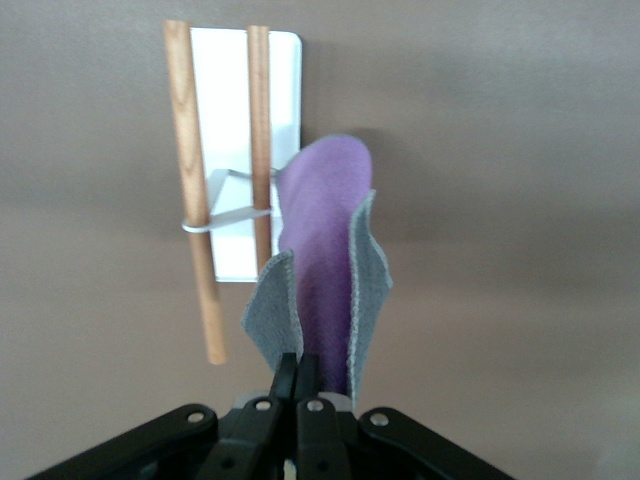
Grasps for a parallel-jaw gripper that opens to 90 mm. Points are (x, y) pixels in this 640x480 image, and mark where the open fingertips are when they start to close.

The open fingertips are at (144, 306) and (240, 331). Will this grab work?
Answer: No

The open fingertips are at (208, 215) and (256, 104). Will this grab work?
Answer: No

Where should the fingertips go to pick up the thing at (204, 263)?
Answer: [[177, 211], [284, 212]]

